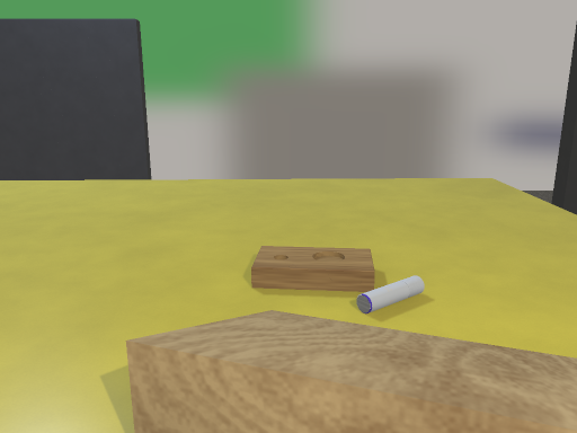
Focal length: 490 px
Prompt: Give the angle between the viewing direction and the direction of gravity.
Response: 75°.

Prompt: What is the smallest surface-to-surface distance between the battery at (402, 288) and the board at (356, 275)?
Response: 0.010 m.

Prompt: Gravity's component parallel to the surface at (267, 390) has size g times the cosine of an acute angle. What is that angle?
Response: 0°.

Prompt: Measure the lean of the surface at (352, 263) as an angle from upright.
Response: 90°.

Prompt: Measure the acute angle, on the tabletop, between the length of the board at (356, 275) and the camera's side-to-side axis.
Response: 5°.

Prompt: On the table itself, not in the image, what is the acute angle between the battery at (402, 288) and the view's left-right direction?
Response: 37°.

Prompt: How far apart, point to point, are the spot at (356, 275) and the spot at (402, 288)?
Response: 0.028 m.

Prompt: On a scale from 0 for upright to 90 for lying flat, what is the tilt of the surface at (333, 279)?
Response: 0°.

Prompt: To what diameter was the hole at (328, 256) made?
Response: 0.020 m.

